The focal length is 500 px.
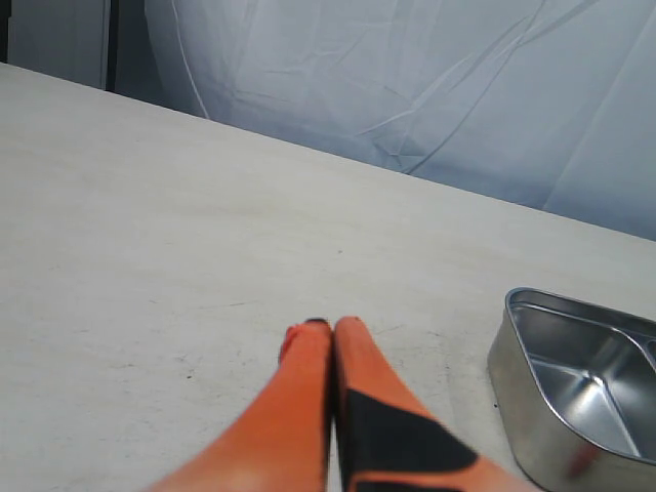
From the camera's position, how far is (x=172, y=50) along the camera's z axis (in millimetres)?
752

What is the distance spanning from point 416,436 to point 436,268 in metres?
0.460

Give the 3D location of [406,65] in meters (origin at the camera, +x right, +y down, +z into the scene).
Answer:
(0.109, -0.217, 0.695)

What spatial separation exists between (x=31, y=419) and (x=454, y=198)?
21.67 inches

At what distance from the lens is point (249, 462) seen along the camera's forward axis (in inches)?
2.51

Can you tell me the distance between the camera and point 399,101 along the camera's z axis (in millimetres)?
723

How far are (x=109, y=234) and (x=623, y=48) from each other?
668mm

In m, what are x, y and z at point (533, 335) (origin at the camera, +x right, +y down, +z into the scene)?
(0.172, 0.094, 0.424)

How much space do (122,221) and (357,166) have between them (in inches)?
13.36

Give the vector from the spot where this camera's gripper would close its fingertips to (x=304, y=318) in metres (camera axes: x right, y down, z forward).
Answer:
(-0.019, 0.043, 0.278)

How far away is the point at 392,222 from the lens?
575 mm

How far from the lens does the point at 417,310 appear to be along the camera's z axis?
1.475ft

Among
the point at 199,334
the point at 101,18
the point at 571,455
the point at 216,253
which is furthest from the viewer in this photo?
the point at 101,18

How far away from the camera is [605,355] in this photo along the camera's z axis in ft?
1.394

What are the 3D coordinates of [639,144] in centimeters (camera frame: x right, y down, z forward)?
(44.9, -11.3, 73.4)

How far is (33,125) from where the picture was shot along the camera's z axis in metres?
0.535

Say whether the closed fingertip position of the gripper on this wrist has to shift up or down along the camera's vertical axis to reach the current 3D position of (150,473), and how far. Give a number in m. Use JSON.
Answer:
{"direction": "down", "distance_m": 0.098}

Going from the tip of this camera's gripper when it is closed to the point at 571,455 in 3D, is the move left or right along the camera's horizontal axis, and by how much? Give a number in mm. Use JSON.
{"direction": "right", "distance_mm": 140}

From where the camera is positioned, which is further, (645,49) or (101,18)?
(101,18)

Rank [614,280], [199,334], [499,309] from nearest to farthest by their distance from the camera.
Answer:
[199,334]
[499,309]
[614,280]

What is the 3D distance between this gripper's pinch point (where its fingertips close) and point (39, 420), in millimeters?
230

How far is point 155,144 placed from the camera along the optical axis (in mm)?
577

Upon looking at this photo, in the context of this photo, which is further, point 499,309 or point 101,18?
point 101,18

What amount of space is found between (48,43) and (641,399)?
3.598 ft

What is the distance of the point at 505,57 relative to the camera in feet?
2.252

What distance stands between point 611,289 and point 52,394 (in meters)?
0.568
